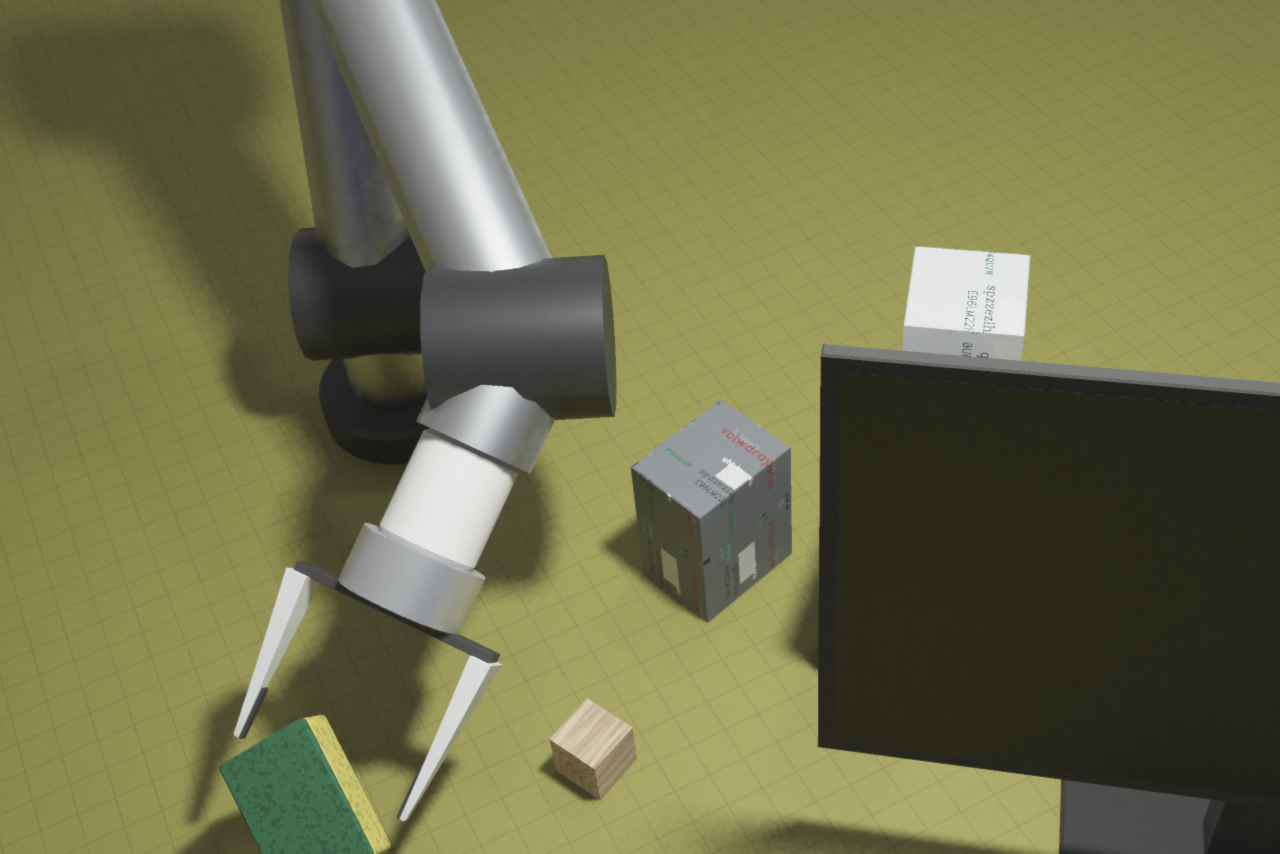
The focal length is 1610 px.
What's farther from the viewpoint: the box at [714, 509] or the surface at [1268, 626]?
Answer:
The box at [714, 509]
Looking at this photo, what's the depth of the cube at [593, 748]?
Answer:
~100.0 cm
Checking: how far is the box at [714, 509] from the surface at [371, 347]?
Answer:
~29.5 cm
